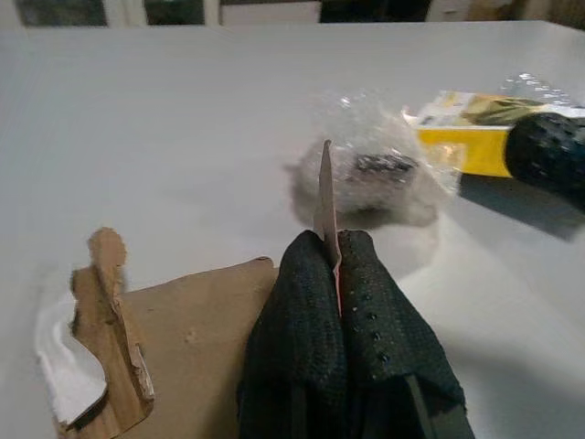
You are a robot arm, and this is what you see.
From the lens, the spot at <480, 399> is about 15.8 centimeters away.
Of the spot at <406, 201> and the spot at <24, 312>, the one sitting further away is the spot at <406, 201>.
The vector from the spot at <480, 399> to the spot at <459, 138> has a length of 18.1 centimeters.
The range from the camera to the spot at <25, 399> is 14.1 centimeters.
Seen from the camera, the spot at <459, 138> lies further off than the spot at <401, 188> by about 5.2 centimeters.
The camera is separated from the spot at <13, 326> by 16.8 centimeters.
